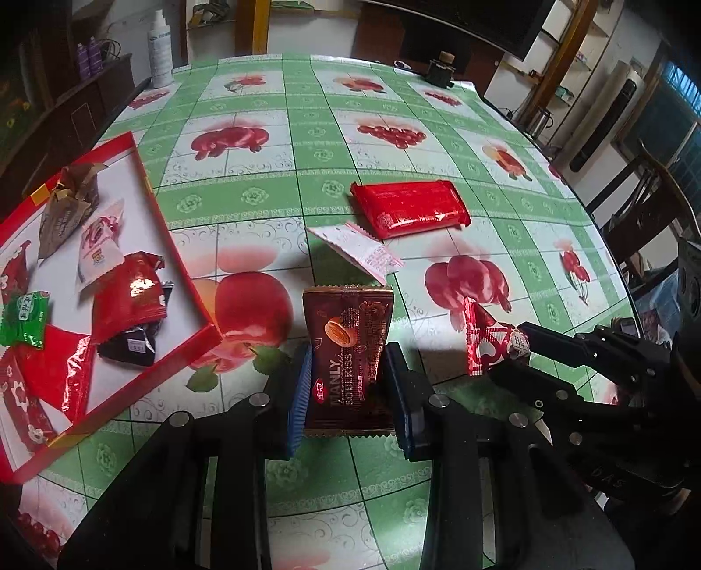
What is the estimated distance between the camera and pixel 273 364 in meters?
0.149

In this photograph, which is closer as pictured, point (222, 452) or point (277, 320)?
point (222, 452)

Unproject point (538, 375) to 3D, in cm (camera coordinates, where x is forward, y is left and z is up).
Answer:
(10.9, -9.9, -4.6)

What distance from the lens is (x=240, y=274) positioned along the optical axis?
17.2 cm

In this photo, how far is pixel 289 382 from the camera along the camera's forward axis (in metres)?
0.089

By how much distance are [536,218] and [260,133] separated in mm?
354

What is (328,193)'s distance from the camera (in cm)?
22.2

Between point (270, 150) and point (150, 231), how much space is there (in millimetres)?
142

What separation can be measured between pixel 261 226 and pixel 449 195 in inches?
6.67

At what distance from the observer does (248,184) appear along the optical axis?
0.213m

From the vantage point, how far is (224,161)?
22.3 cm

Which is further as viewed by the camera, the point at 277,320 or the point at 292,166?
the point at 292,166

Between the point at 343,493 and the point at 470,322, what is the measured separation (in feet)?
0.393

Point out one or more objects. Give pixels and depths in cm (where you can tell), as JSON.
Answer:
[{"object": "brown almond-chocolate packet", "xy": [347, 329], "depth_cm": 11.7}, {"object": "white bottle", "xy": [159, 48]}, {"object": "long red pack", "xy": [408, 208], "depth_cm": 20.8}, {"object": "red tray", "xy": [170, 249]}, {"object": "white-pink packet", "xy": [357, 248]}, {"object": "wooden chair", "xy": [648, 206]}]

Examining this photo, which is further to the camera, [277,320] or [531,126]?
[531,126]

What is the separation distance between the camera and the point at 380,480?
0.415 ft

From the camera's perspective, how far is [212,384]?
0.446 ft

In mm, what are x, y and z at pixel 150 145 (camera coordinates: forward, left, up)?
(222, 233, 166)
